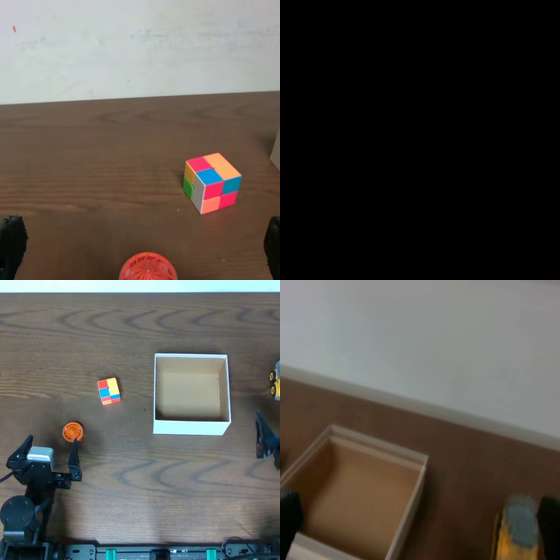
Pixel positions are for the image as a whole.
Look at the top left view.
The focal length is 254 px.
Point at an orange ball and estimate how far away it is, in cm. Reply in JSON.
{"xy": [148, 267], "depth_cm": 22.9}
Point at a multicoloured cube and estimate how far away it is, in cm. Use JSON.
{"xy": [211, 183], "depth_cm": 28.6}
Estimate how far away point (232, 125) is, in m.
0.494
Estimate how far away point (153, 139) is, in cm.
45.9
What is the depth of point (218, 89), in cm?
62.1
